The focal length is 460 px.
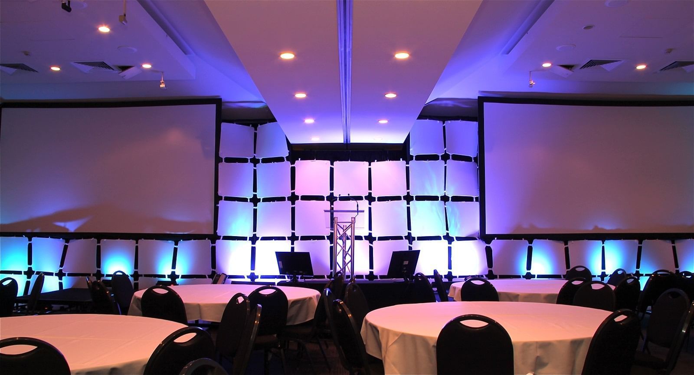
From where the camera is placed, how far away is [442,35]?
4.04 metres

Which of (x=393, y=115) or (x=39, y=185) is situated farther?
(x=39, y=185)

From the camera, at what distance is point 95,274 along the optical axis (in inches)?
315

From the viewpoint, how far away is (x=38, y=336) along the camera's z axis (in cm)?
270

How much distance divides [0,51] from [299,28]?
13.8ft

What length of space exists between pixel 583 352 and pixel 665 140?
24.2 ft

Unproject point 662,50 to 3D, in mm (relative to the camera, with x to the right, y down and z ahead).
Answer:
(3969, -1718, 5785)

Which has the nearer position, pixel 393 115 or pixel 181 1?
pixel 181 1

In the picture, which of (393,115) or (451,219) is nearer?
(393,115)

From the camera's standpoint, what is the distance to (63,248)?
26.6 ft

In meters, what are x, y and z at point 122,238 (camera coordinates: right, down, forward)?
(-3.96, 0.90, 8.09)

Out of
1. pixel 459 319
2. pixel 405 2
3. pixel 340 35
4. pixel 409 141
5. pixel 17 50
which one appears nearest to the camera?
pixel 459 319

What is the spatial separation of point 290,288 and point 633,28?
15.7 feet

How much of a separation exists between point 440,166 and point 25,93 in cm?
768

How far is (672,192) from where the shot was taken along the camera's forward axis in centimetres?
816

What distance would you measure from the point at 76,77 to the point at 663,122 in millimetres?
9842

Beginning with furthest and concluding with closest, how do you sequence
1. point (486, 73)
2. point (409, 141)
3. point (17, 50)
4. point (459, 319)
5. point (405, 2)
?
point (409, 141) > point (486, 73) > point (17, 50) > point (405, 2) > point (459, 319)

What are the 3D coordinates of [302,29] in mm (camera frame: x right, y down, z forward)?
(-376, -1345, 3918)

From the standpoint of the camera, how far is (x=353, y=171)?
8.70 meters

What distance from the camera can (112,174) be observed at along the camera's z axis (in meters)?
8.29

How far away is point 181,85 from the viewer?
778 cm

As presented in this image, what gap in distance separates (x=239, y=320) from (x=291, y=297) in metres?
1.28

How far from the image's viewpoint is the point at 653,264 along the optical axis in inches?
316
